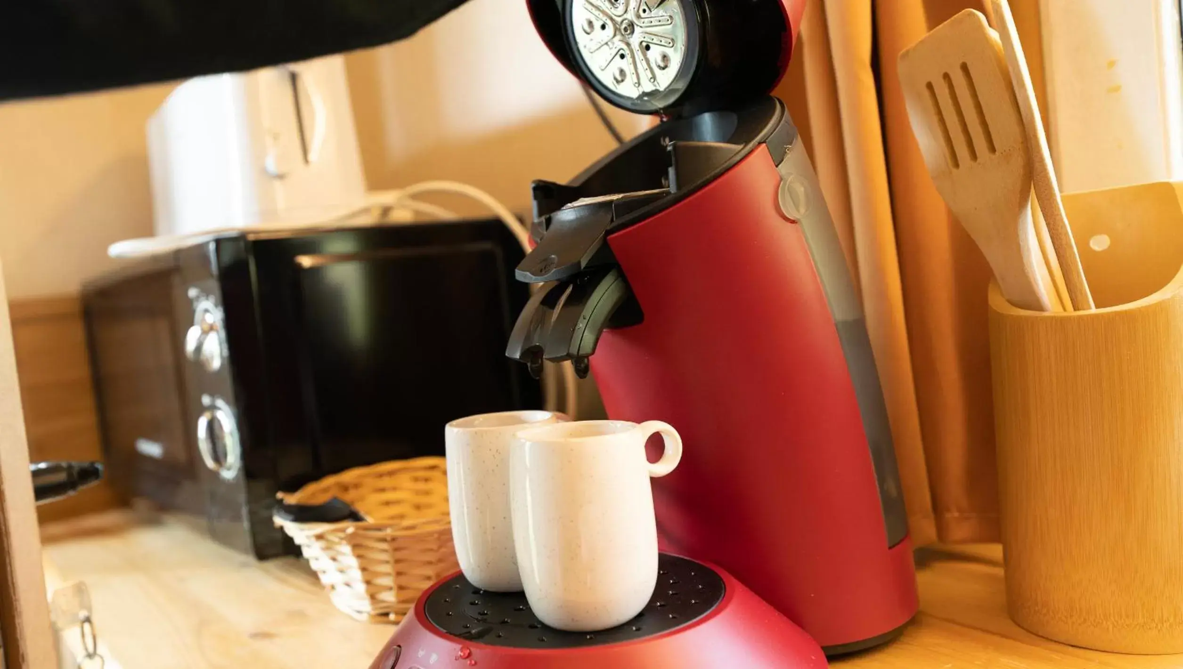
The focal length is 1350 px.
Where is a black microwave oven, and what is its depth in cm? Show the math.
Pixel: (299, 362)
Edges: (101, 419), (526, 294)
Size in the image = sqrt((526 - 101)^2 + (419 - 294)^2) = 443 px
True size: about 34.6 cm
Depth = focal length * true size / size in the image = 1350 * 34.6 / 443 = 105.4 cm
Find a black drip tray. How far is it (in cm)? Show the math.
Pixel: (526, 628)
Edges: (431, 621), (722, 600)
Size in the image = sqrt((722 - 431)^2 + (621 - 600)^2) = 292 px
True size: about 14.5 cm
Depth = focal length * true size / size in the image = 1350 * 14.5 / 292 = 67.0 cm
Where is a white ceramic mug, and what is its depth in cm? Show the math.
Pixel: (588, 520)
Edges: (581, 631), (595, 421)
Size in the image = sqrt((595 - 581)^2 + (631 - 421)^2) = 210 px
True size: about 10.0 cm
Depth = focal length * true size / size in the image = 1350 * 10.0 / 210 = 64.3 cm
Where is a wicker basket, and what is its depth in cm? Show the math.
Pixel: (380, 543)
Edges: (330, 595), (441, 457)
Size in the image = sqrt((441 - 330)^2 + (595 - 457)^2) = 177 px
True size: about 11.2 cm
Depth = focal length * true size / size in the image = 1350 * 11.2 / 177 = 85.4 cm
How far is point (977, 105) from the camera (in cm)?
67.8
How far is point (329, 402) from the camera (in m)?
1.024
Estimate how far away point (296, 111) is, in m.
1.159
